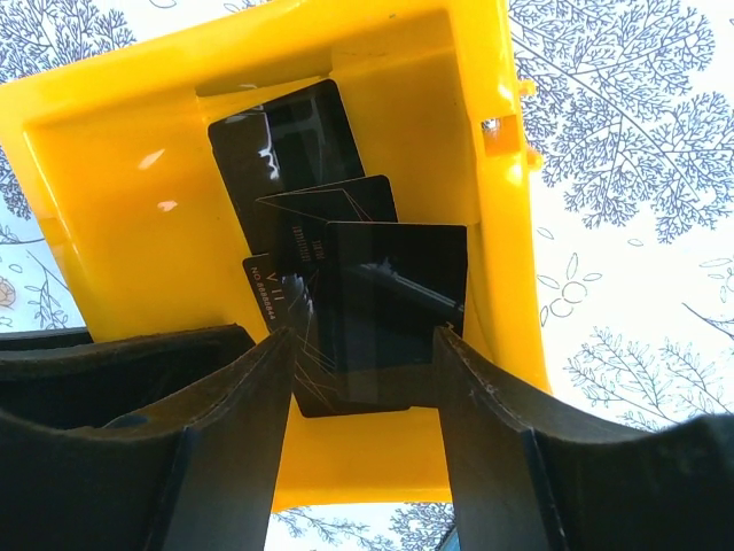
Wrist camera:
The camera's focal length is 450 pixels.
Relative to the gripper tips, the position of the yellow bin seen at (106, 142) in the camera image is higher.
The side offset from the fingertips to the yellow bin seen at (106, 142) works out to 7 centimetres to the left.
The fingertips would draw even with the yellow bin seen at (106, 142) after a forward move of 3 centimetres.
